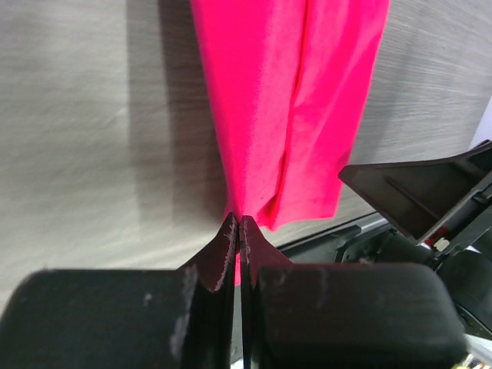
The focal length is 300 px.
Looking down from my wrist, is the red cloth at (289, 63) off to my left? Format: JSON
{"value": false}
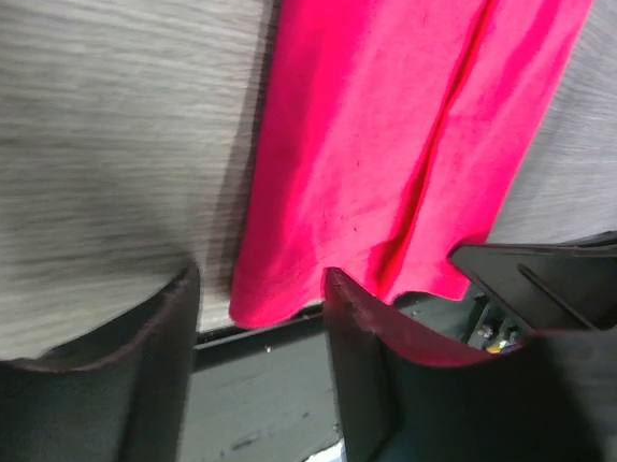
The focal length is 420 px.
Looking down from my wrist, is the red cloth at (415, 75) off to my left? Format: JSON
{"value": false}
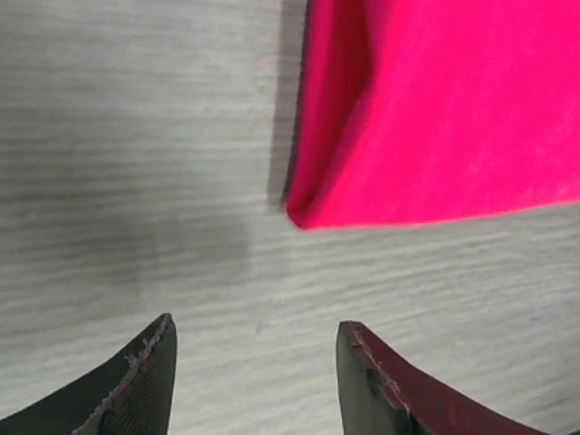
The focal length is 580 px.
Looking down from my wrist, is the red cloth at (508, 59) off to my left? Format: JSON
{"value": false}
